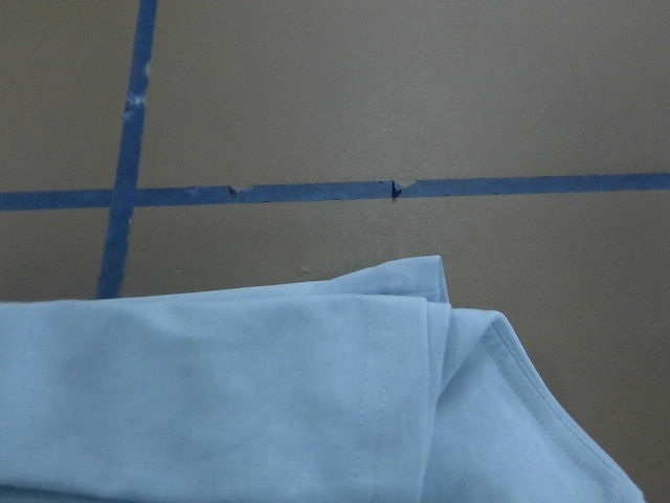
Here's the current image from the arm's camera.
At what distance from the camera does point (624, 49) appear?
About 30.0 centimetres.
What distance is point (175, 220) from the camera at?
About 21.7 centimetres.
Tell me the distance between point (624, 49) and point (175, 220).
About 28.7 centimetres.
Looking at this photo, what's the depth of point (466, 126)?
About 25.8 centimetres.
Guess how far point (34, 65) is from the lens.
About 25.6 centimetres.
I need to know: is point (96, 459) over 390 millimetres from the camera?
No.
